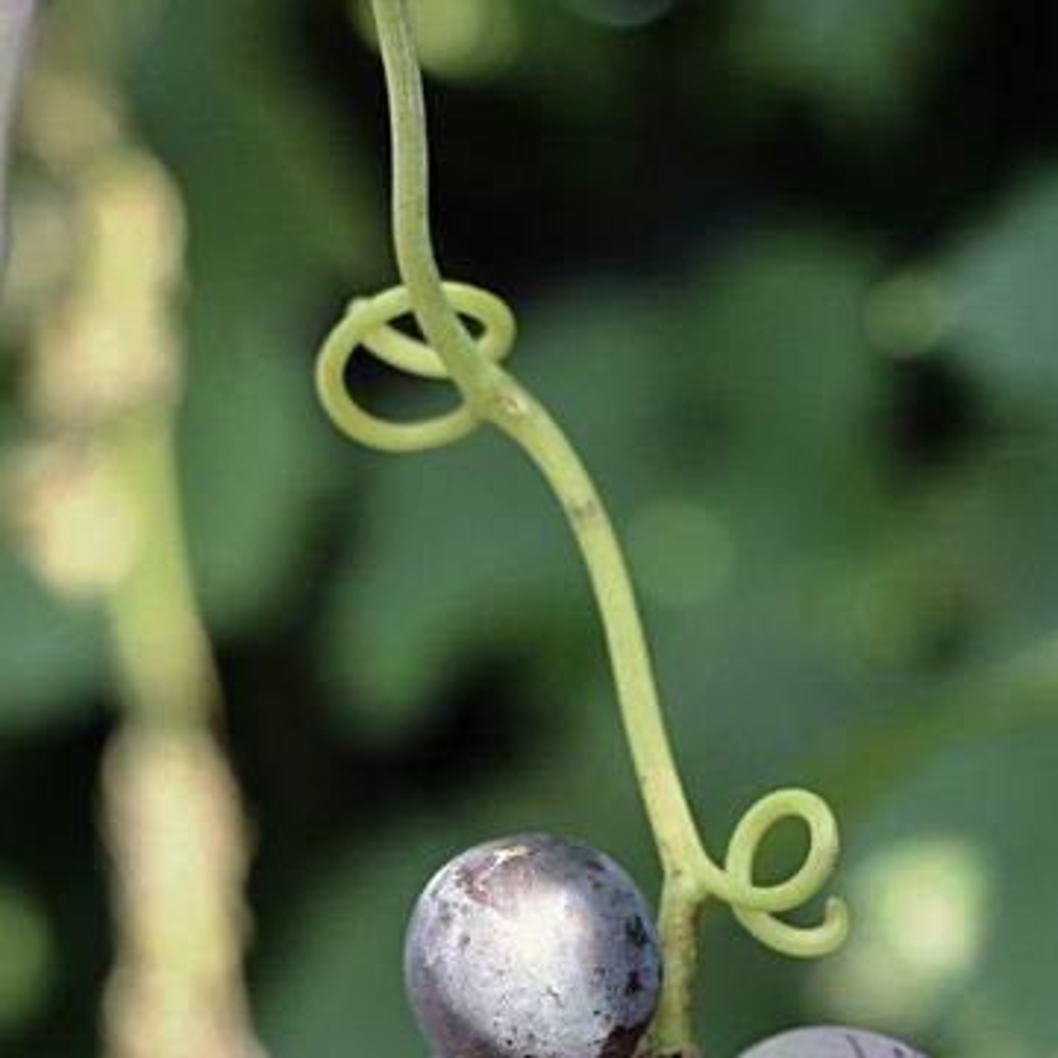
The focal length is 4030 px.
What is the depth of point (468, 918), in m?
0.196
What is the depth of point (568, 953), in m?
0.193
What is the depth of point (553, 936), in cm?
19.4
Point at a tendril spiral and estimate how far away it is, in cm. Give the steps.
Position in the image: (407, 360)
Edges: (324, 409), (509, 307)
Size in pixels = sqrt((509 - 324)^2 + (409 - 307)^2) = 211 px
Real size ≈ 1.1 cm
Depth = focal length * real size / size in pixels = 4030 * 1.1 / 211 = 21.0 cm
